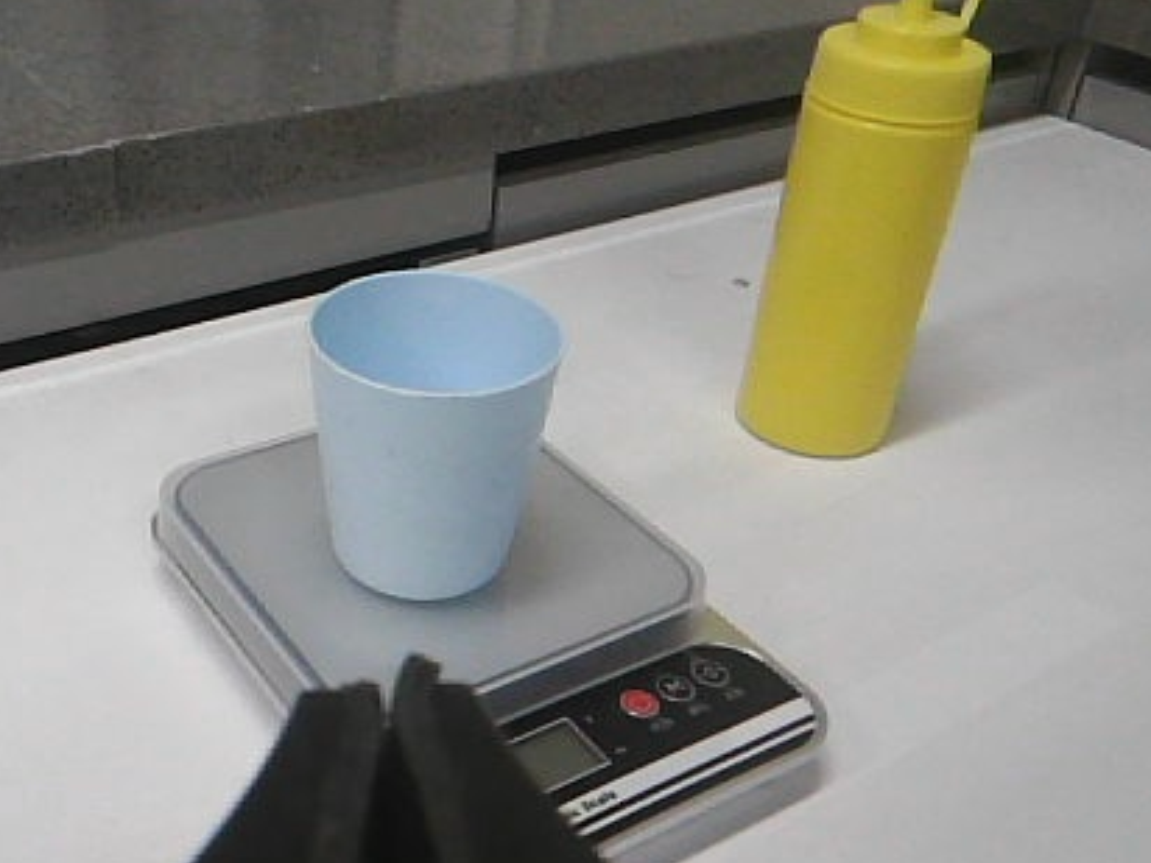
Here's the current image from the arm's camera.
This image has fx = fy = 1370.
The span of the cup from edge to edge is 6.4 cm.
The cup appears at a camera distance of 44.5 cm.
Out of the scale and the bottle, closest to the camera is the scale.
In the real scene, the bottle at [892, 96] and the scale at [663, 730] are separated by 23.8 cm, point to point.
